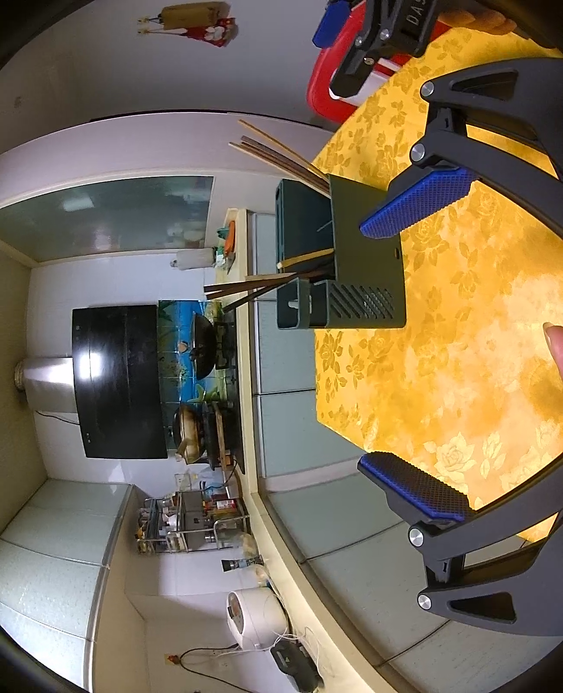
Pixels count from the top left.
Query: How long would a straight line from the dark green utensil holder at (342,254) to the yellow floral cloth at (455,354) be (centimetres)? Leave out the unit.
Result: 17.9
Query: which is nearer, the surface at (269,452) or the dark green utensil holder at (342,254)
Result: dark green utensil holder at (342,254)
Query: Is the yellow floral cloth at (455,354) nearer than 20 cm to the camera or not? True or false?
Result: False.
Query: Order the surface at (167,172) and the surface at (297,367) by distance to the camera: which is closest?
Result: surface at (167,172)
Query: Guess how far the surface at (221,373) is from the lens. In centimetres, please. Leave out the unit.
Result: 147.4
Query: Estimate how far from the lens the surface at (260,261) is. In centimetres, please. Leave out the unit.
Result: 102.5
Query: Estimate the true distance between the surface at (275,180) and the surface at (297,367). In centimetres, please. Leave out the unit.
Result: 72.2
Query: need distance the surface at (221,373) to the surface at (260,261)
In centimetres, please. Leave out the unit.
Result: 71.5
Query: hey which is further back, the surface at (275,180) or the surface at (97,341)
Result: surface at (97,341)
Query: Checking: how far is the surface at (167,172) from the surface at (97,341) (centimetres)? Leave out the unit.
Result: 96.6
